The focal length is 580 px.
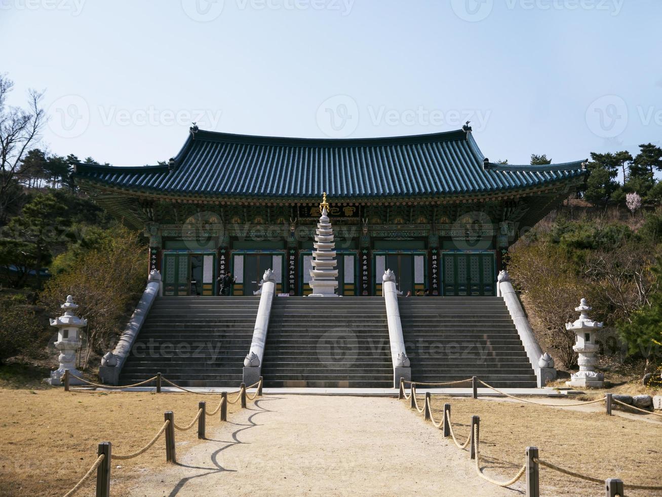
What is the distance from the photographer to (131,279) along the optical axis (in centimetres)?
2395

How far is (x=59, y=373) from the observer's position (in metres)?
16.0

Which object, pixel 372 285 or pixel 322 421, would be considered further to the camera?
pixel 372 285

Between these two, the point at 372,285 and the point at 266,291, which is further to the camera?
the point at 372,285

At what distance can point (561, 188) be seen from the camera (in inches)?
964

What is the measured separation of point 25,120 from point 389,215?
23888mm

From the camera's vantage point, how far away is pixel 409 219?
27266mm

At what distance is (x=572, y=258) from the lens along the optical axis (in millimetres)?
25109

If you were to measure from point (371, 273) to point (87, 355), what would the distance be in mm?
12879

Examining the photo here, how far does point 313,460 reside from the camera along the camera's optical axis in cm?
766

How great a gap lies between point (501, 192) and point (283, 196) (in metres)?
9.32

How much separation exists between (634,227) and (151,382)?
44.5 m

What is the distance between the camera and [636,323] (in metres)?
15.7

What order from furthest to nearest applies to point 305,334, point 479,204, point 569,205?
1. point 569,205
2. point 479,204
3. point 305,334

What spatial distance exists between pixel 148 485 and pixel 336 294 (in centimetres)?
1727

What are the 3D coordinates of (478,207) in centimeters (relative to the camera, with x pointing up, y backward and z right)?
(189, -2672, 679)

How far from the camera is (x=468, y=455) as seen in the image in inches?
312

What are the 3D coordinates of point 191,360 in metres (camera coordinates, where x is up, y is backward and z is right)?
(-3.36, -17.52, -4.19)

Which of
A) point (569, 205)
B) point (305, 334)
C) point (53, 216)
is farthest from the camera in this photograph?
point (569, 205)

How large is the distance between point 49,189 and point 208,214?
1214 inches

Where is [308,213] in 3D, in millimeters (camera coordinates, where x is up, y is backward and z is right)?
(1624, -27250, -1043)

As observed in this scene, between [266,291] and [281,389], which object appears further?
[266,291]

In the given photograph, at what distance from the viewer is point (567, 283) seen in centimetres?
1978
